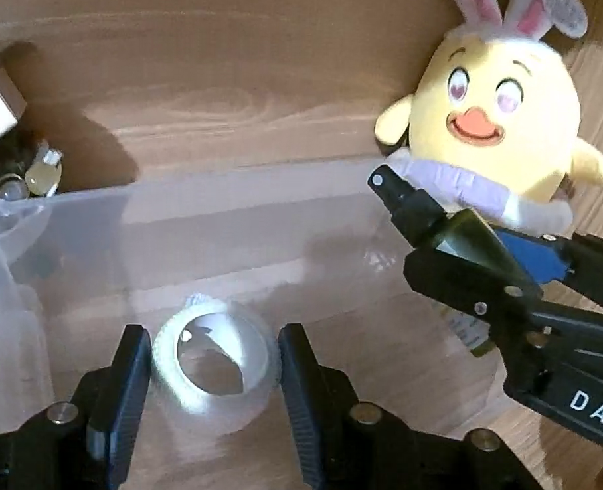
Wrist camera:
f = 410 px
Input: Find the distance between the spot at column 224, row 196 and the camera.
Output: ~20.6 centimetres
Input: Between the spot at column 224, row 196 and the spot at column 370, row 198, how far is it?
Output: ~11.2 centimetres
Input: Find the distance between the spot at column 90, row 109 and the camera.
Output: ~24.1 centimetres
